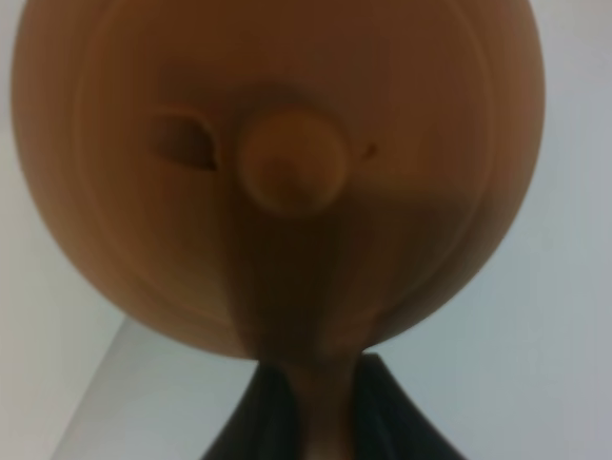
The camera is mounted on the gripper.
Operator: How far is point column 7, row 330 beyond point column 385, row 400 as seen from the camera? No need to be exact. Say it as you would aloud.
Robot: Twenty-one centimetres
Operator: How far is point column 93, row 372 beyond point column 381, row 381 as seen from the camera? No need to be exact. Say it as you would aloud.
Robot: Twenty-eight centimetres
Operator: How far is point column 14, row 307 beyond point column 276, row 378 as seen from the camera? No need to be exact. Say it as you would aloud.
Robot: Nineteen centimetres
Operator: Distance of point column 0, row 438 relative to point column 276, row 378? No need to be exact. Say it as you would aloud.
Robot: Thirty-two centimetres
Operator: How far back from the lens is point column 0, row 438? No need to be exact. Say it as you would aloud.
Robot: Thirty-six centimetres
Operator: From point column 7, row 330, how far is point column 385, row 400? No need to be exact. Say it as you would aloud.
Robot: Twenty-six centimetres
